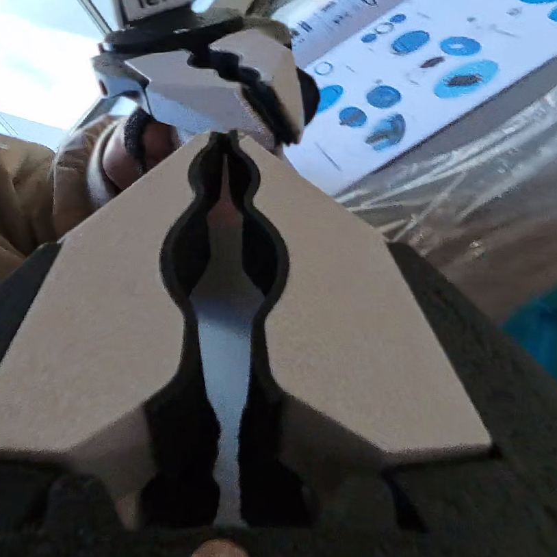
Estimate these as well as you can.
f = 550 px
Checking: how far is the spot at (x=490, y=79) from the spot at (x=256, y=214)? Report lengths in cm. Roughly is fine.
Answer: 30 cm or so.
Give the 3D distance separating the spot at (x=317, y=470) and the spot at (x=137, y=463). Report lengths in cm. Roughly is fine.
Answer: Roughly 2 cm.
How far is the spot at (x=1, y=428) from where the picture was taken? Report lengths in cm. Roughly is fine.
Answer: Maybe 7 cm.
Farther one, the spot at (x=490, y=79) or the spot at (x=256, y=214)?
Answer: The spot at (x=490, y=79), it's more distant.
